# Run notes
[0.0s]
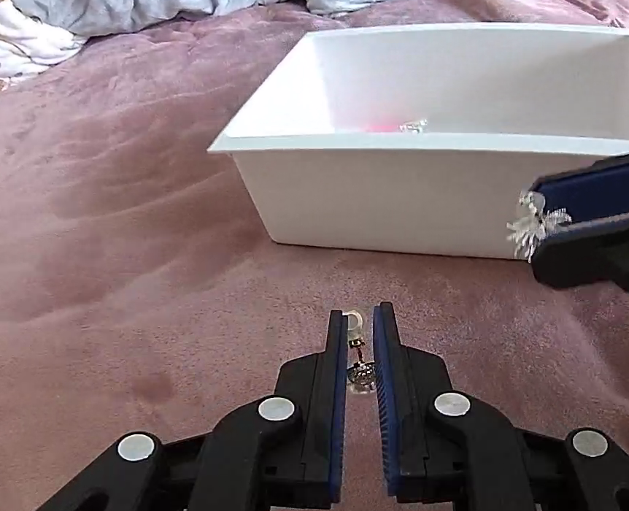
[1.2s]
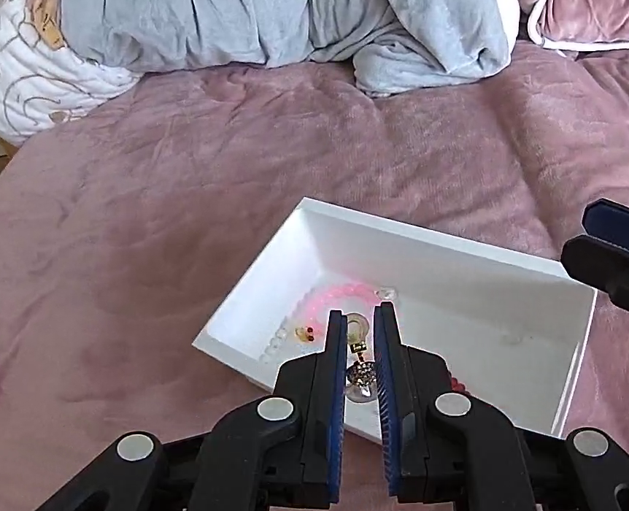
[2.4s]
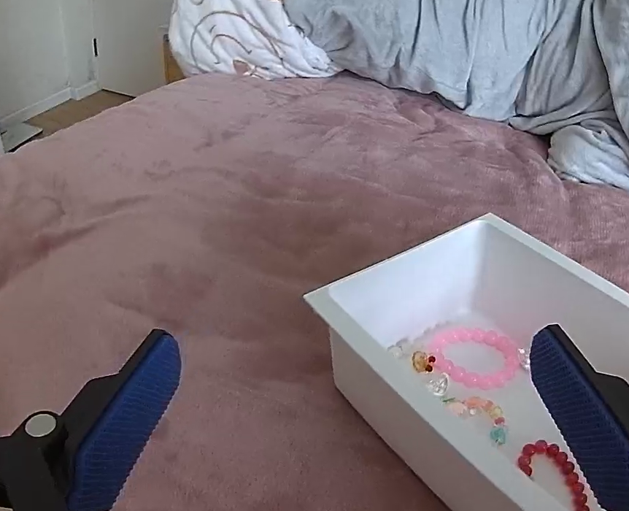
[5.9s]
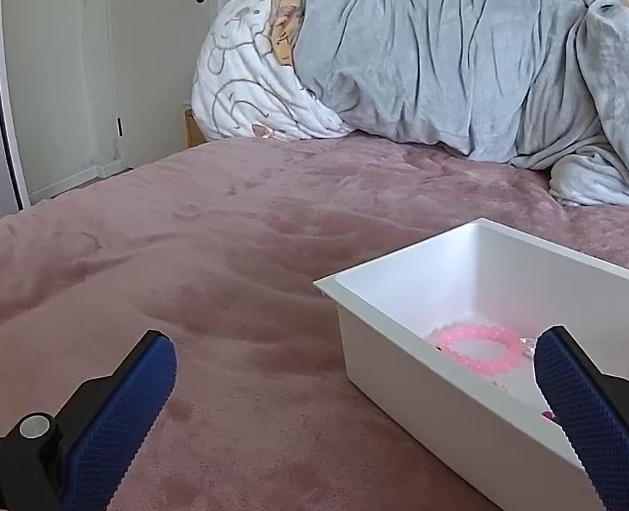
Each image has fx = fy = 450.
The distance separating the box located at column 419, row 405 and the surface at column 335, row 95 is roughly 725mm.
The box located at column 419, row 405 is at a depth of 274mm.
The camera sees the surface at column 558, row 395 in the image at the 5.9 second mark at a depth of 95mm.
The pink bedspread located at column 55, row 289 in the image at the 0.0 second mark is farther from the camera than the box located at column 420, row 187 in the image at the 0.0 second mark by 61mm.
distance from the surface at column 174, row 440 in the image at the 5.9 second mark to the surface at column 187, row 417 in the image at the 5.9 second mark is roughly 24mm
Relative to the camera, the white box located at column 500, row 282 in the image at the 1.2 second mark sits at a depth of 366mm.
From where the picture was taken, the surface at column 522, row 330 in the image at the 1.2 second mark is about 399mm away.
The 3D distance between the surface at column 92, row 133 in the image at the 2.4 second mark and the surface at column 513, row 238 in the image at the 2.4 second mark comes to 556mm.
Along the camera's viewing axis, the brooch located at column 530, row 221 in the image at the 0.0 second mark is 119mm out.
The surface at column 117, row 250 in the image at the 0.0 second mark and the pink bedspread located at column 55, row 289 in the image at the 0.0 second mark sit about 61mm from each other.
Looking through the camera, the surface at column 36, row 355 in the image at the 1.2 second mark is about 460mm away.
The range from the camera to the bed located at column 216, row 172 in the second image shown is 644mm.
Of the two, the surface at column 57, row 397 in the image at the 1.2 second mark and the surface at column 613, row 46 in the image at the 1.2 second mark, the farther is the surface at column 613, row 46 in the image at the 1.2 second mark.
